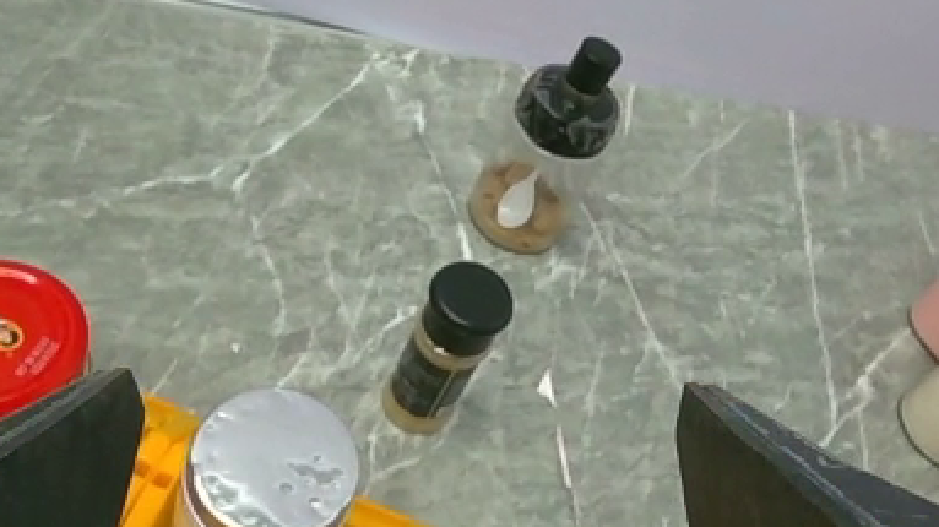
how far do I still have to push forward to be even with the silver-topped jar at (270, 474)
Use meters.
0.07 meters along the approach axis.
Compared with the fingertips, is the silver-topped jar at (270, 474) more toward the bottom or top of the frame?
The silver-topped jar at (270, 474) is closer to the bottom edge than the fingertips.
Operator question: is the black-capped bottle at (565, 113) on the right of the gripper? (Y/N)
Y.
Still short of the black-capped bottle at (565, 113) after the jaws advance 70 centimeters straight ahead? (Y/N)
N.
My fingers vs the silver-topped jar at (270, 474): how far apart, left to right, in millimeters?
Roughly 52 millimeters to the left for the silver-topped jar at (270, 474).
